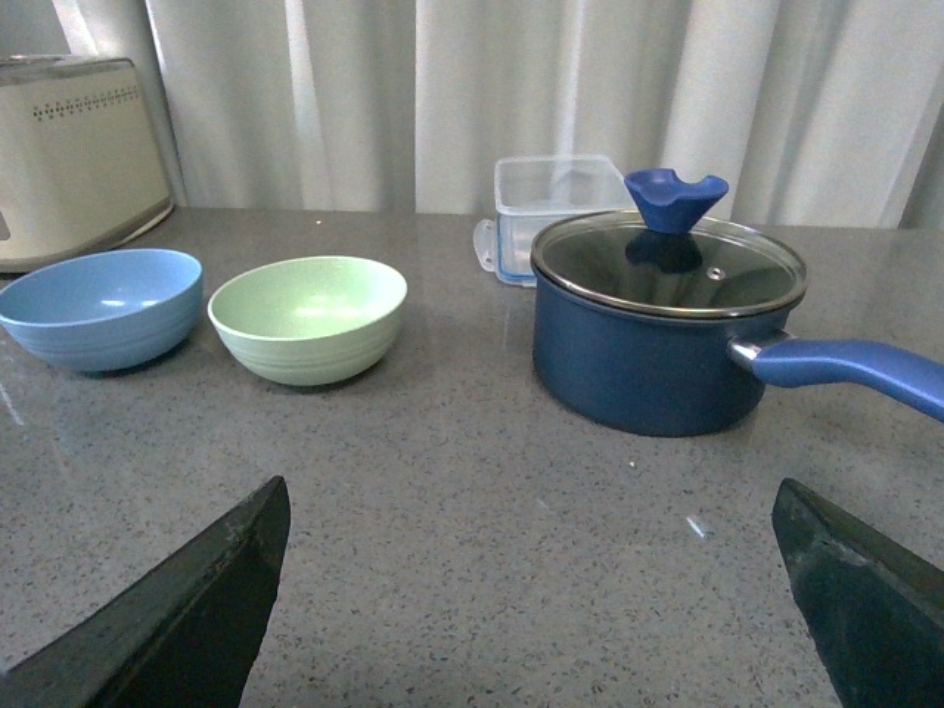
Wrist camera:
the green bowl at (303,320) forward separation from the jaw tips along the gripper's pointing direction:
0.345 m
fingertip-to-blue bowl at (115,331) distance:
0.375 m
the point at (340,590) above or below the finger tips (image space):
below
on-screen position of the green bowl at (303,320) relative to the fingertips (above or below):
above
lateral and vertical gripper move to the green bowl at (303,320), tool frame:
0.144 m left, then 0.137 m down
